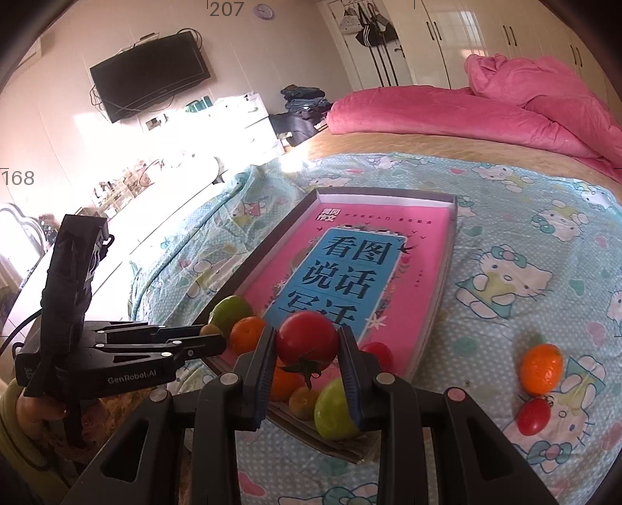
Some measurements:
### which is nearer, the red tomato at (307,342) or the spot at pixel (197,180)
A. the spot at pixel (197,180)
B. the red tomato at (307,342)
B. the red tomato at (307,342)

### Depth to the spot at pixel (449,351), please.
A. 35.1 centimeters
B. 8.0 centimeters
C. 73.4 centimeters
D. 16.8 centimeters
D. 16.8 centimeters

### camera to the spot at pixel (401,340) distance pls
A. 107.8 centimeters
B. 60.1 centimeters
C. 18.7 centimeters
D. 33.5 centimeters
C. 18.7 centimeters

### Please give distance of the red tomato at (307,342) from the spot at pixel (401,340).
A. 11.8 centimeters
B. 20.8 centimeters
A. 11.8 centimeters

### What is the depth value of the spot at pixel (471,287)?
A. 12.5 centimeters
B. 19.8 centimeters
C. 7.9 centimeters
B. 19.8 centimeters

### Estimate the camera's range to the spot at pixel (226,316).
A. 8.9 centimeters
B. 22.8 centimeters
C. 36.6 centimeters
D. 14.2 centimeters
B. 22.8 centimeters

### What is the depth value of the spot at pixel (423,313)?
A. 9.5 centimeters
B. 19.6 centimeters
B. 19.6 centimeters

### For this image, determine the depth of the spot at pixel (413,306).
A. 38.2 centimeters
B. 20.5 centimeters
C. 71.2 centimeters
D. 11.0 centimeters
B. 20.5 centimeters

